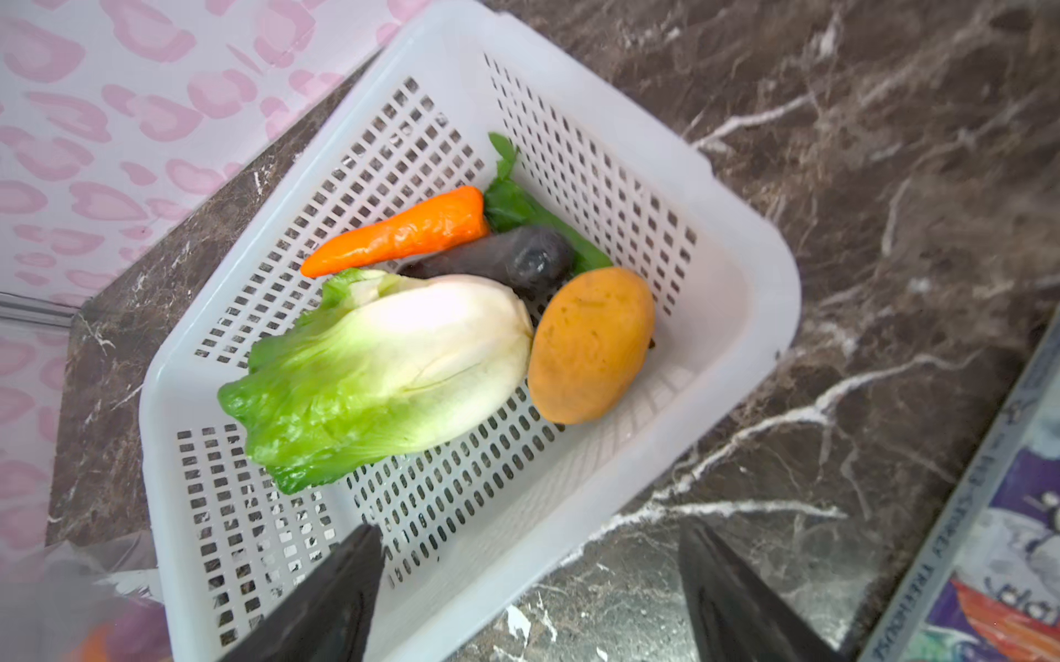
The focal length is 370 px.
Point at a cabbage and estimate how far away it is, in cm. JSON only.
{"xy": [379, 373], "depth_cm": 20.0}
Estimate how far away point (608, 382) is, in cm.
18.8
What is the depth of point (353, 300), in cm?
23.2
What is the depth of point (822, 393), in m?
0.197
